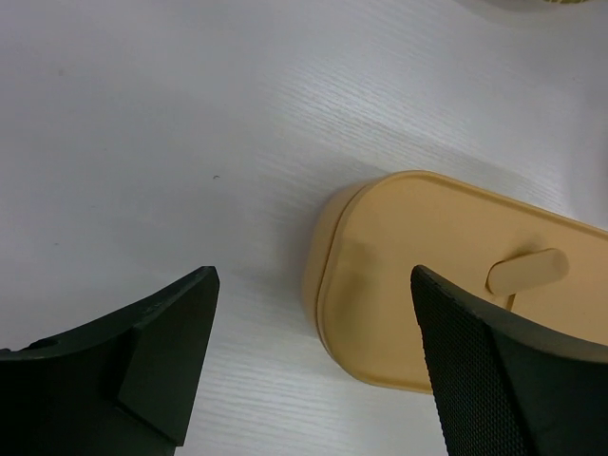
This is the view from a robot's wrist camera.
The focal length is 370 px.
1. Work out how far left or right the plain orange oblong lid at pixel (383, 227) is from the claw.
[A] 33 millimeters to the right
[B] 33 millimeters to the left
A
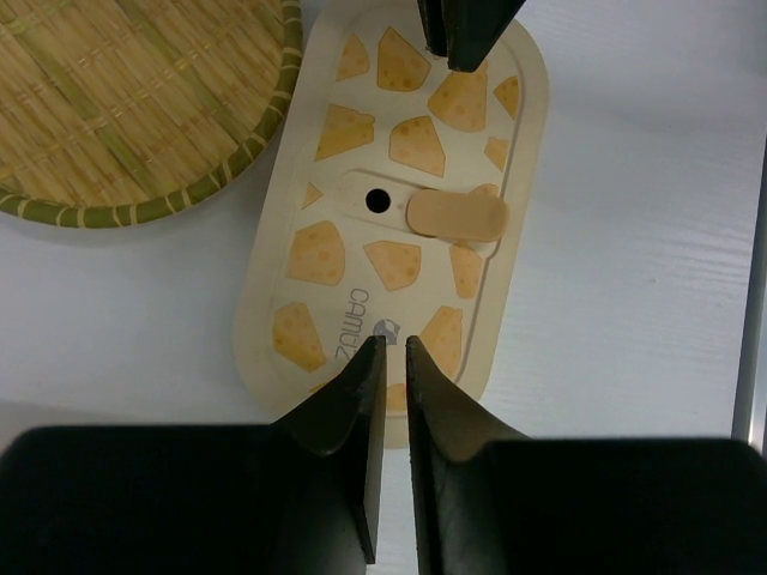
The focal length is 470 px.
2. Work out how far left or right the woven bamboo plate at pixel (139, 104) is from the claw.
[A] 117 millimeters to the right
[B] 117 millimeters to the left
B
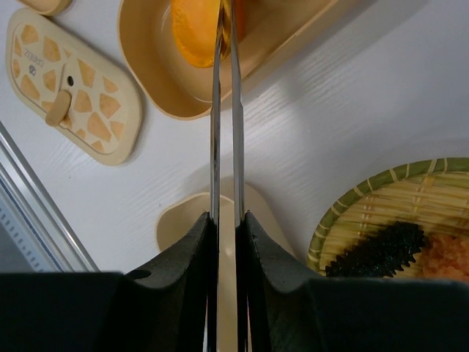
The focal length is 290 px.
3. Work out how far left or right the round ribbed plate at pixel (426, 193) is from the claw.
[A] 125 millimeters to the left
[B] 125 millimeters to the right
B
